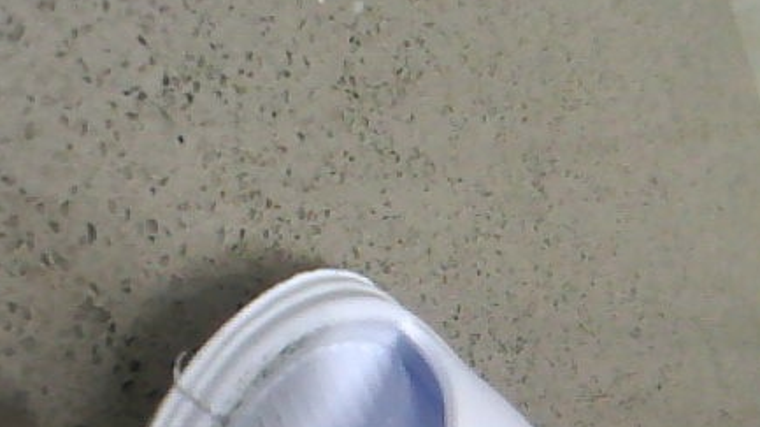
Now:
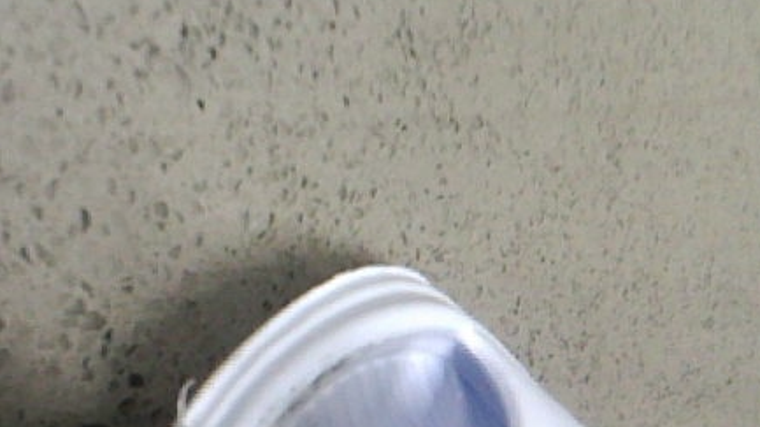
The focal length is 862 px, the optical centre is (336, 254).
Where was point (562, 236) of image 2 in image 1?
[496, 252]
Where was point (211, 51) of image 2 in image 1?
[188, 96]
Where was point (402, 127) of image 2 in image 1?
[350, 158]
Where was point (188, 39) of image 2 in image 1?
[169, 87]
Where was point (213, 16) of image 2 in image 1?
[188, 68]
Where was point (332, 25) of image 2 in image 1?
[287, 73]
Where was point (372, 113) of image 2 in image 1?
[324, 146]
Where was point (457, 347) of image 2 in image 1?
[401, 337]
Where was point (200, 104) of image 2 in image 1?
[181, 139]
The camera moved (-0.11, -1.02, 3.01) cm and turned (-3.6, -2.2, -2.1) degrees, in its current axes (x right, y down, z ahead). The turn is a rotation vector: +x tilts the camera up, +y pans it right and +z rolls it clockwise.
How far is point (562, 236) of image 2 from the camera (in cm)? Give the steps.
Match in image 1: (496, 252)
Lens distortion: small
With the camera's turn undone = (496, 252) rotated by (3.6, 2.2, 2.1) degrees = (532, 204)
Shift in y = 204 - 236 = -32 px
Pixels from centre = 204 - 254 = -50 px
Depth = (focal length · move down - pixels from centre · move ahead) / shift = (862 · (-1.02) - (-50) · 3.01) / (-32) = (-879.24 - (-150.5)) / (-32) = -728.74 / (-32) = 22.8 cm
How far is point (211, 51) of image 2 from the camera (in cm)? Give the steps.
Match in image 1: (188, 96)
Lens distortion: small
With the camera's turn undone = (188, 96) rotated by (3.6, 2.2, 2.1) degrees = (227, 36)
Shift in x = 227 - 211 = 16 px
Pixels from centre = 227 - 336 = -109 px
Depth = (focal length · move right - pixels from centre · move ahead) / shift = (862 · (-0.11) - (-109) · 3.01) / 16 = (-94.82 - (-328.09)) / 16 = 233.27 / 16 = 14.6 cm
